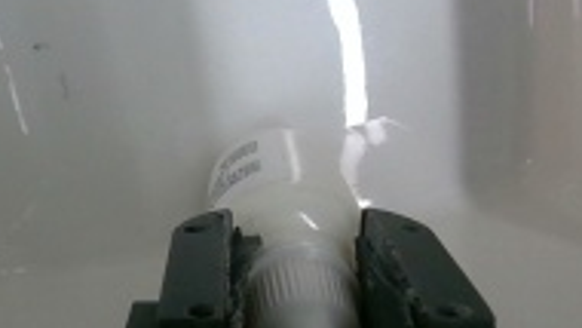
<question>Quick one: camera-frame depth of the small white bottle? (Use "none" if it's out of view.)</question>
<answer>Approximately 136 millimeters</answer>
